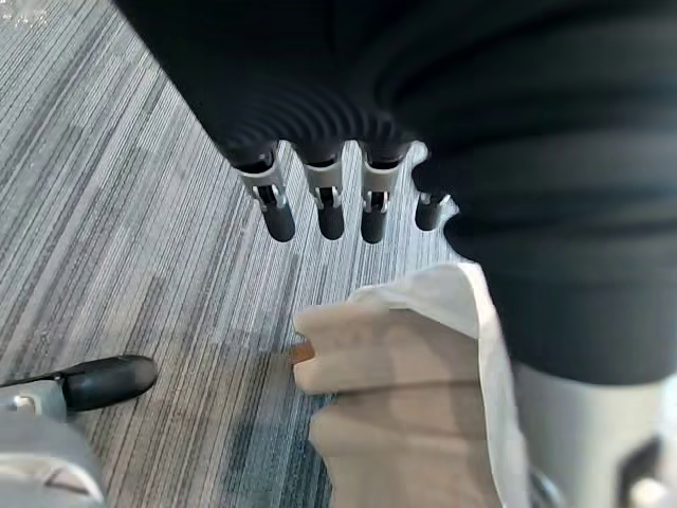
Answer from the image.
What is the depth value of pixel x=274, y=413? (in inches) 22.0 in
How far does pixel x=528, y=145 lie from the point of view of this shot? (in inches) 2.1 in
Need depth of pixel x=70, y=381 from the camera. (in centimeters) 42.8 cm
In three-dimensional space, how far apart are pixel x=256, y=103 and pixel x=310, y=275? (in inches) 24.2 in
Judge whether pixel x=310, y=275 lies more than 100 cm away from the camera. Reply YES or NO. NO
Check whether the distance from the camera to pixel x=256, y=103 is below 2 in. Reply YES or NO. NO
